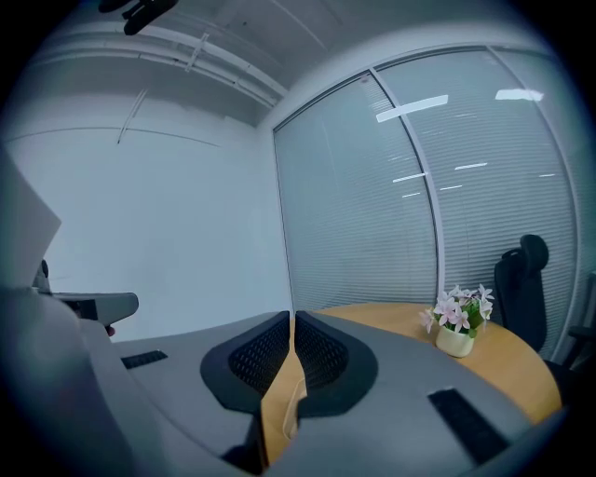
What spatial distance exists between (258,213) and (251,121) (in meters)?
1.100

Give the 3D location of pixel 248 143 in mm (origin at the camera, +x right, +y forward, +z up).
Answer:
(-502, 1206, 963)

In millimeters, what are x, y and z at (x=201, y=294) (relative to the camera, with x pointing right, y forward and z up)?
(-660, 815, -376)

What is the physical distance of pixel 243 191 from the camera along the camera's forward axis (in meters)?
1.140

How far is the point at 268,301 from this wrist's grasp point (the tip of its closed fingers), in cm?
122.0

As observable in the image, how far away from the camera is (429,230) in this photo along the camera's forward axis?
54.8 centimetres

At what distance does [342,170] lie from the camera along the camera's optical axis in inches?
32.03

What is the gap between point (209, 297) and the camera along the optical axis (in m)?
0.854

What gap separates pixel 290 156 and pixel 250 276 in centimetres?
103.7

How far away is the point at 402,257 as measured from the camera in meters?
0.637

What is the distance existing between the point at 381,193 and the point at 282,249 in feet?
2.647

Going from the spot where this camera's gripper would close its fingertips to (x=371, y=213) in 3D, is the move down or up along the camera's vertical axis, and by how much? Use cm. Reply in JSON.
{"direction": "up", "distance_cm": 20.0}

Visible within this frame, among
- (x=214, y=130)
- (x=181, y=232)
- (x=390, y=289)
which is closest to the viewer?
(x=390, y=289)

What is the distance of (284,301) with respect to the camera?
1.151 meters

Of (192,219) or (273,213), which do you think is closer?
(192,219)

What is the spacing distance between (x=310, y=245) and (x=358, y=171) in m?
0.577

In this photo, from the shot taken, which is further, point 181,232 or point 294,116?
point 294,116

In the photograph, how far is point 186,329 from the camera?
68.9 centimetres

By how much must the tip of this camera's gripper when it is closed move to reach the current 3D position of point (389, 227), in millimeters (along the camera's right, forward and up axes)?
(496, 568, 118)

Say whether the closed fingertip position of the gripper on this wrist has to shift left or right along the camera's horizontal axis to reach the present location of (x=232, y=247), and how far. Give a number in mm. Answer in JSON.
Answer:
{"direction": "left", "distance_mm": 500}

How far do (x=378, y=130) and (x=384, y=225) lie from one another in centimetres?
57.2

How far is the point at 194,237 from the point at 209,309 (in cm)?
51.8

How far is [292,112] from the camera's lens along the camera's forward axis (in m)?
0.974

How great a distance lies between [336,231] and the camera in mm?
869

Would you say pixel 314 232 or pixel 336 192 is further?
pixel 314 232

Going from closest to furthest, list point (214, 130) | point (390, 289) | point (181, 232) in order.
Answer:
point (390, 289) → point (181, 232) → point (214, 130)

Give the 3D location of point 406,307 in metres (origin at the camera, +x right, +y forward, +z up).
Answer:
(0.531, 0.551, -0.334)
